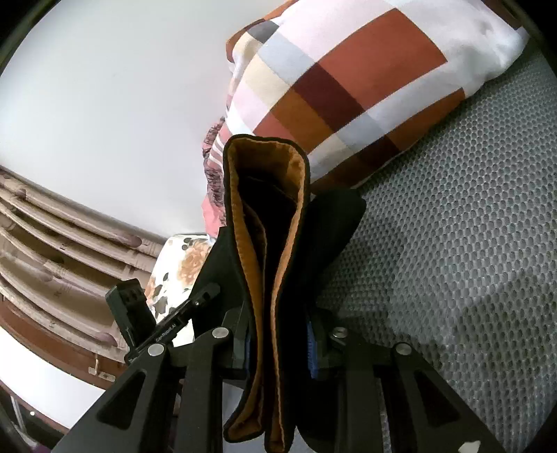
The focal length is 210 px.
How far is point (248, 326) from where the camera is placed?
0.276ft

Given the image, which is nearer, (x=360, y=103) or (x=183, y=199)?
(x=360, y=103)

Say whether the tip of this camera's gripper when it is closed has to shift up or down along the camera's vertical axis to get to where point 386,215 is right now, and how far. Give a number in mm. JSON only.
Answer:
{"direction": "up", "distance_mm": 54}

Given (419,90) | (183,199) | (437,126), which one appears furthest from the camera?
(183,199)

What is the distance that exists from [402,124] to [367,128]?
29mm

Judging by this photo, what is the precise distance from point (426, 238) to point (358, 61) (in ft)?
0.462

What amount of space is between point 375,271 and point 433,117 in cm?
14.0

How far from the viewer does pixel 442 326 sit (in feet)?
0.321

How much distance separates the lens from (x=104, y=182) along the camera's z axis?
23.35 inches

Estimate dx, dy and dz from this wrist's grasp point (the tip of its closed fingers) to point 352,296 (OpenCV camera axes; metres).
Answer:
(0.066, 0.018, 0.048)

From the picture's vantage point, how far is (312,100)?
0.148m

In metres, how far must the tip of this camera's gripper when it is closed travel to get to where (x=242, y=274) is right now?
0.050

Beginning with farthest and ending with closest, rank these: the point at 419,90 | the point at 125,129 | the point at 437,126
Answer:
1. the point at 125,129
2. the point at 437,126
3. the point at 419,90

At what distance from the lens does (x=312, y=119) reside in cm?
15.8

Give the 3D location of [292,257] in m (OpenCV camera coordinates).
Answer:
(0.007, 0.010, 0.093)

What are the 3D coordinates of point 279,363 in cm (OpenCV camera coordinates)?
(0.1, 5.3, 7.7)

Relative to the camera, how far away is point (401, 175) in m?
0.165

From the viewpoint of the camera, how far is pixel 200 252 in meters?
0.789

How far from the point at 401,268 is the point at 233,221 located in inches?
5.08

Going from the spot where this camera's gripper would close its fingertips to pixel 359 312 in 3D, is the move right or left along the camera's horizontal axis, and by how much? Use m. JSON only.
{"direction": "right", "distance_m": 0.069}

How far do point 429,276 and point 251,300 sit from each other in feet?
0.398

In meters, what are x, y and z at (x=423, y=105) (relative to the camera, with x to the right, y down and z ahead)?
(0.111, -0.098, 0.111)

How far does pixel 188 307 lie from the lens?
243 millimetres

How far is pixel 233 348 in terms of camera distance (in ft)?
0.248

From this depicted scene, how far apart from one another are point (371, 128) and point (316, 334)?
15.0 cm

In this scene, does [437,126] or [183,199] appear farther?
[183,199]

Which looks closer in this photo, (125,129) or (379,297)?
(379,297)
